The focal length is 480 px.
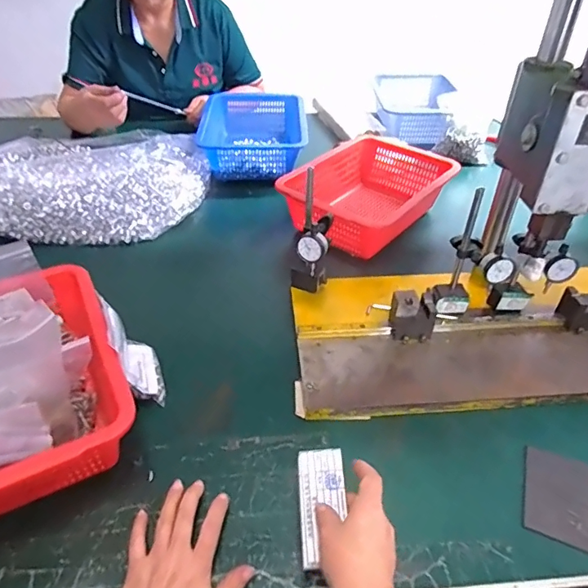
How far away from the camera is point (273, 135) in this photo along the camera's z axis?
1.273 meters

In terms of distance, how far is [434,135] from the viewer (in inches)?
46.24

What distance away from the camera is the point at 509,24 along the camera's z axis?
131.2 centimetres

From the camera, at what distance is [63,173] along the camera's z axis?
3.456 ft

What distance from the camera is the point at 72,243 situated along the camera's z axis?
0.881m

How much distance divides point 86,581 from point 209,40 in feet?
4.301

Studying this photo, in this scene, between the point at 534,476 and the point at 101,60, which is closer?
the point at 534,476

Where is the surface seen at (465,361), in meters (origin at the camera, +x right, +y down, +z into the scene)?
(0.226, 0.089, 0.628)

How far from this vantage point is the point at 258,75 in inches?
57.10

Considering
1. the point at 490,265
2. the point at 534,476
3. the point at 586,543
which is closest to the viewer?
the point at 586,543

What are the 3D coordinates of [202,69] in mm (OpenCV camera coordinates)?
(-258, -629, 1335)

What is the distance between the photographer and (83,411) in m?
0.562

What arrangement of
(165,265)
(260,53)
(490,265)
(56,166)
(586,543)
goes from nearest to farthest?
(586,543) → (490,265) → (165,265) → (56,166) → (260,53)

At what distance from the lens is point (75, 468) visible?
0.498m

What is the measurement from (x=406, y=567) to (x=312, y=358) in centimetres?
26.4

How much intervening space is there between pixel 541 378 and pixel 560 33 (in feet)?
1.335

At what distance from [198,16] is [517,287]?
1.108 meters

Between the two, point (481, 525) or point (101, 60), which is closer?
point (481, 525)

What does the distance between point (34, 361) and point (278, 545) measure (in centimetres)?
29.2

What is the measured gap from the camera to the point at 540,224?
0.547m

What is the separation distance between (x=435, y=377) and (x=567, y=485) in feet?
0.586

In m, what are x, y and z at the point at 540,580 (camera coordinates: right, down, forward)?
(0.228, 0.265, 0.441)

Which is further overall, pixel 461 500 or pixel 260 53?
pixel 260 53
